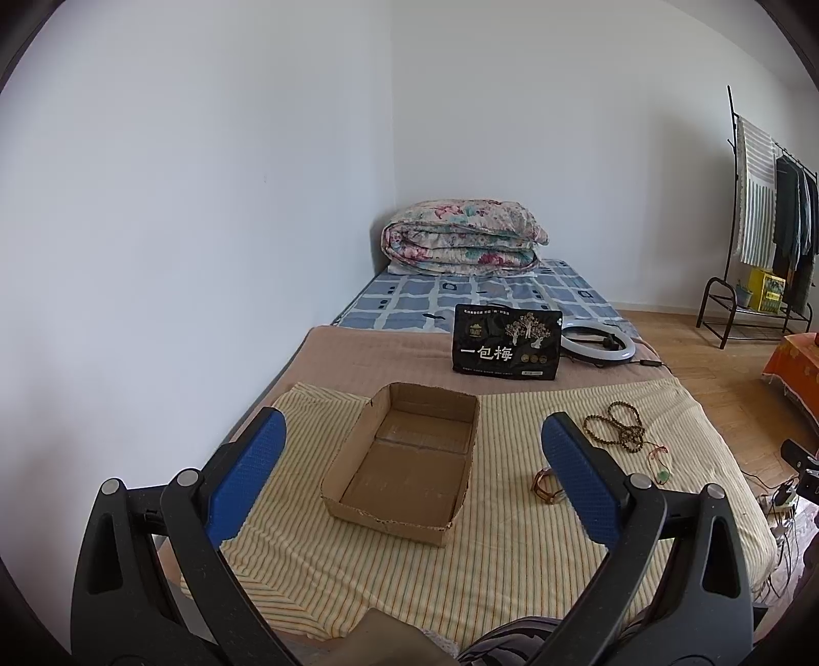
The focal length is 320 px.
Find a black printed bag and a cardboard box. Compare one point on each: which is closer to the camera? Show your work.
Black printed bag: pixel (496, 340), depth ≈ 65.1 cm
Cardboard box: pixel (396, 477), depth ≈ 42.5 cm
Depths: 42.5 < 65.1
Answer: cardboard box
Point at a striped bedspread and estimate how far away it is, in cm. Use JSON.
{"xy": [518, 556], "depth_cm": 29.7}
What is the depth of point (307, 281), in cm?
82.1
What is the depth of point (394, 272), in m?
1.425
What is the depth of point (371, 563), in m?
0.301
